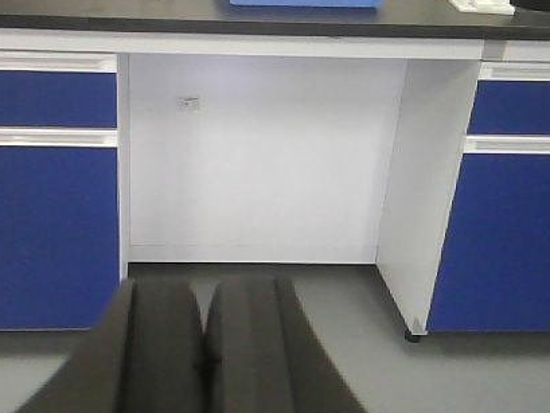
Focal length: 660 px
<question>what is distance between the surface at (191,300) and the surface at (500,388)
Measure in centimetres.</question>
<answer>about 150.7 centimetres</answer>
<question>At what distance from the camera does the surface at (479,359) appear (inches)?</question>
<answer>about 61.5 inches</answer>
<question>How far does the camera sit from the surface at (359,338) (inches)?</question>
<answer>about 62.4 inches</answer>
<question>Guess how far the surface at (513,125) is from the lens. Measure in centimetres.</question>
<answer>about 128.4 centimetres</answer>
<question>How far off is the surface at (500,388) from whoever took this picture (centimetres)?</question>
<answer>about 148.7 centimetres</answer>
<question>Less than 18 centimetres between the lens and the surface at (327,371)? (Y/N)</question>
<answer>Y</answer>
